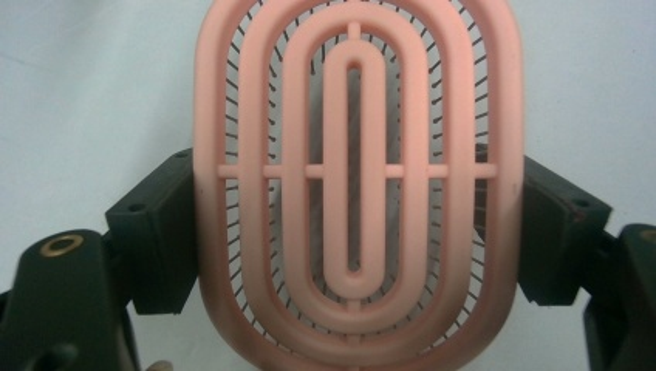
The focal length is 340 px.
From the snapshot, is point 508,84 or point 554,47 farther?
point 554,47

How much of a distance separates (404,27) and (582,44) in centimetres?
8.9

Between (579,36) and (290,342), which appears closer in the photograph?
(290,342)

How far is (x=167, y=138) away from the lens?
12.6 cm

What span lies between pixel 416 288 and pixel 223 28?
0.072 meters

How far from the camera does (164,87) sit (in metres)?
0.127

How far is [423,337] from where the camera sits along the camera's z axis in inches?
3.01

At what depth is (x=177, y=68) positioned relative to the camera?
12.7 centimetres

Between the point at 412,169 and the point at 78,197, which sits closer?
the point at 412,169

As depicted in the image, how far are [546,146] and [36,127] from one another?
0.628 feet

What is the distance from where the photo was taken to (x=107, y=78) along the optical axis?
0.129 m

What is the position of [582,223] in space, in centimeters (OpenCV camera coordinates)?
(4.7, 0.7, 6.2)

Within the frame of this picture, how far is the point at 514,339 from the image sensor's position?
116 millimetres

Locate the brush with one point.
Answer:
(355, 181)

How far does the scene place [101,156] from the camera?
12.7 centimetres

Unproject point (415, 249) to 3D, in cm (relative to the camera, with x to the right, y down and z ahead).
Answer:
(1.9, 1.4, 7.2)

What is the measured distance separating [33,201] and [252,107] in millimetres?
115

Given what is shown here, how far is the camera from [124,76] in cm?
12.8
